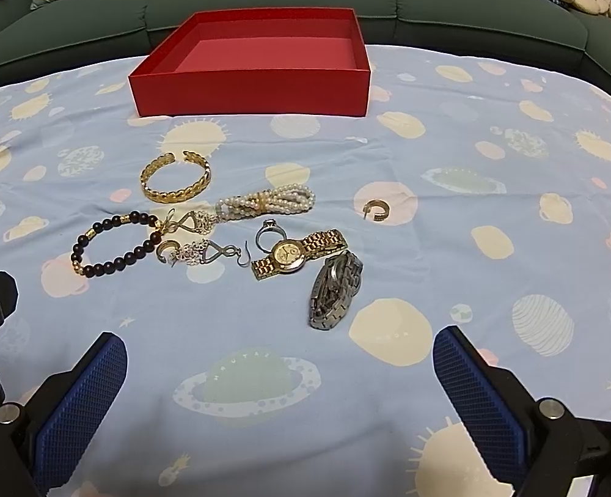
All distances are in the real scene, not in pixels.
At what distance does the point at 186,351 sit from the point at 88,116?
324 mm

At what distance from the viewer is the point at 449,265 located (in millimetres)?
234

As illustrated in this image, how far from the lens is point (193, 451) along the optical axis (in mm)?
159

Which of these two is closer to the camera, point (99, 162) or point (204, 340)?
point (204, 340)

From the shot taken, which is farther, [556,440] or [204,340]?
[204,340]

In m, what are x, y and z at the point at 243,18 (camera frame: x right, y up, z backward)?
(-0.086, 0.336, -0.473)

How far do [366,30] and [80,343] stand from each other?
993 millimetres

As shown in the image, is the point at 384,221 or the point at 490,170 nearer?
the point at 384,221

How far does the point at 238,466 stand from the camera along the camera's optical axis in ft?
0.51

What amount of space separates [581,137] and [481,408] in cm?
42.4

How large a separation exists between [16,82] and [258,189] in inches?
48.98

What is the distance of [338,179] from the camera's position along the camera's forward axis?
28.7cm

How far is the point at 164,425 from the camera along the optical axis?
0.17 m

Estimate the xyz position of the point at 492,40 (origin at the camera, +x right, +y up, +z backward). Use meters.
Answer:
(0.549, 0.578, -0.860)

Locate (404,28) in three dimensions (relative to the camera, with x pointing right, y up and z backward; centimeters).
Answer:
(28.2, 58.8, -87.2)

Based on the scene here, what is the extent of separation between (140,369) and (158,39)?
3.296 feet

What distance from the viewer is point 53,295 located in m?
0.21

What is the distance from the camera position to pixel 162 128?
33.7cm

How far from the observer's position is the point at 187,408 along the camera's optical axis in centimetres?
17.4

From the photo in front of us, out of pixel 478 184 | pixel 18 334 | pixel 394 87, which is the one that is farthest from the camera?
pixel 394 87

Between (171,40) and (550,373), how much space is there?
0.51 m

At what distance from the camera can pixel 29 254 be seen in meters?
0.23

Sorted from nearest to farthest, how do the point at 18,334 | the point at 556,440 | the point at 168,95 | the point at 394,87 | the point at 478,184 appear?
the point at 556,440 < the point at 18,334 < the point at 478,184 < the point at 168,95 < the point at 394,87
